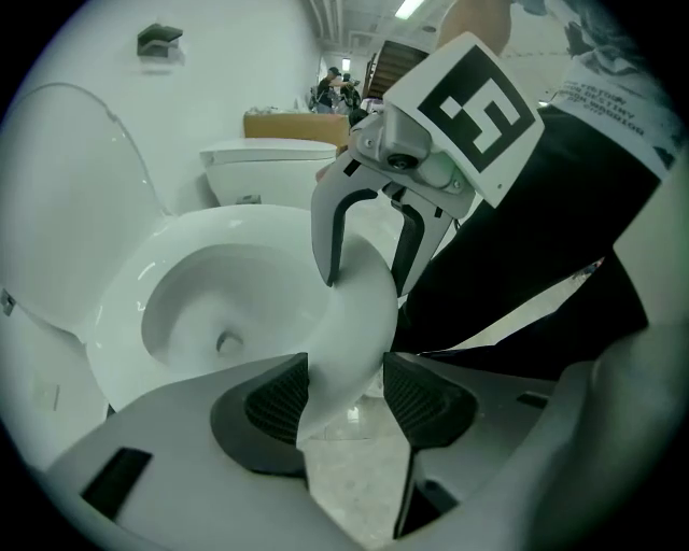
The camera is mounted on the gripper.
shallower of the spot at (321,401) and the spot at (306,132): the spot at (321,401)
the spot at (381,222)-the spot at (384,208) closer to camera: the spot at (381,222)
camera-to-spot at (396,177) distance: 96 mm
